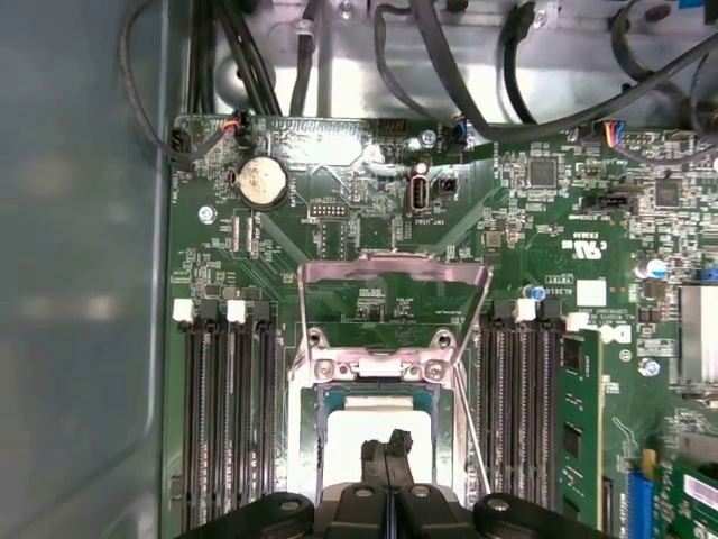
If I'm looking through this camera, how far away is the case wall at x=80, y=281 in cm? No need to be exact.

Around 13 centimetres.

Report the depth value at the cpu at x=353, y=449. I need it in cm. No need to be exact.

Depth: 18 centimetres.

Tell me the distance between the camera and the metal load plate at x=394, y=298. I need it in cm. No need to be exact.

Looks like 19 centimetres.

